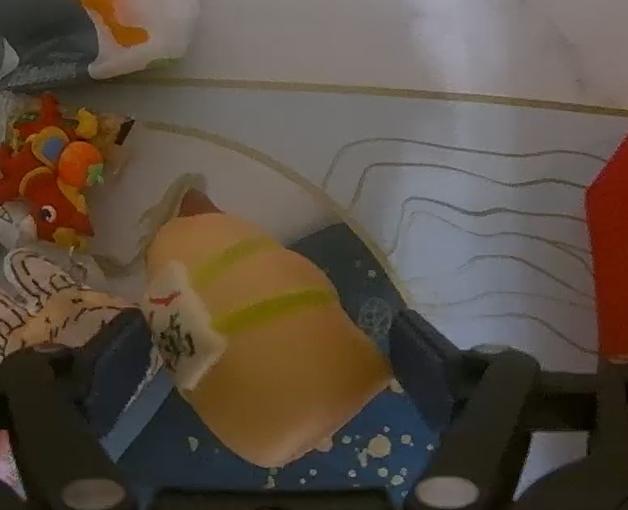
Q1. Which lies at the greater depth: point (578, 481) or point (230, 466)? Use a full sentence.
A1. Measured from the camera, the farther of point (578, 481) and point (230, 466) is point (230, 466).

Q2. checking depth order, point (168, 266) or point (346, 304) nearer the camera? Use a full sentence.
A2. Checking point (168, 266) against point (346, 304), the one with less depth is point (168, 266).

Q3. Let me know the depth of point (480, 274). Roughly is fine. Use a full sentence.
A3. Point (480, 274) lies at roughly 187 mm from the camera.

